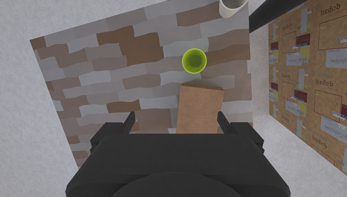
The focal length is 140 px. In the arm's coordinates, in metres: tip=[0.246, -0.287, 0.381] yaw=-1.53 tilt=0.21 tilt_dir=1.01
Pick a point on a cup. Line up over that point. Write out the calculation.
Cup: at (194, 60)
Going straight down, the gripper lands at: (193, 78)
Offset right in the image ≈ 0.001 m
Offset up in the image ≈ 0.057 m
Image right, in the arm's axes = (cos(yaw), sin(yaw)) = (cos(-1.53), sin(-1.53)) = (0.041, -0.999)
Image up, in the arm's axes = (-sin(yaw), cos(yaw)) = (0.999, 0.041)
Move = offset right × image right + offset up × image up = 0.001 × (0.041, -0.999) + 0.057 × (0.999, 0.041) = (0.057, 0.001) m
Goal = tip + move = (0.246, -0.287) + (0.057, 0.001) = (0.303, -0.286) m
Length of the move = √(0.057² + 0.001²) = 0.057 m
Lined up to begin with (within 0.02 m)? 0.057 ≥ 0.02, so no
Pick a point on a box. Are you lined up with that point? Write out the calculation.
Box: at (198, 108)
Going straight down, the gripper lands at: (193, 78)
Offset right in the image ≈ 0.023 m
Offset up in the image ≈ -0.095 m
Image right, in the arm's axes = (cos(yaw), sin(yaw)) = (cos(-1.53), sin(-1.53)) = (0.041, -0.999)
Image up, in the arm's axes = (-sin(yaw), cos(yaw)) = (0.999, 0.041)
Move = offset right × image right + offset up × image up = 0.023 × (0.041, -0.999) + (-0.095) × (0.999, 0.041) = (-0.094, -0.027) m
Goal = tip + move = (0.246, -0.287) + (-0.094, -0.027) = (0.152, -0.314) m
Length of the move = √((-0.094)² + (-0.027)²) = 0.098 m
Lined up (within 0.02 m)? 0.098 ≥ 0.02, so no
